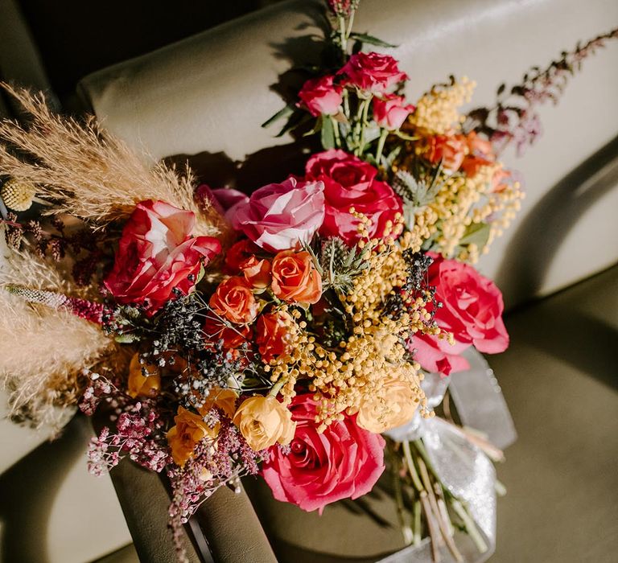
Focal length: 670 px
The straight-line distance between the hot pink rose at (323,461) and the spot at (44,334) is 23 centimeters.
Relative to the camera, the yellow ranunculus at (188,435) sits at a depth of 49 centimeters.
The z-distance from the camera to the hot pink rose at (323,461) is 51 centimeters.
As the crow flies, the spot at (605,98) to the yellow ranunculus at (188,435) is 54 centimeters.
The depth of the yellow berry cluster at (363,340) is 49 centimeters.
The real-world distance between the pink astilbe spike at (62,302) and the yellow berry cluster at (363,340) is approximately 23 centimeters.
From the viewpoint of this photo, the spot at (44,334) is 51 centimeters away.
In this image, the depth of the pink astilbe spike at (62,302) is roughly 51 centimeters.
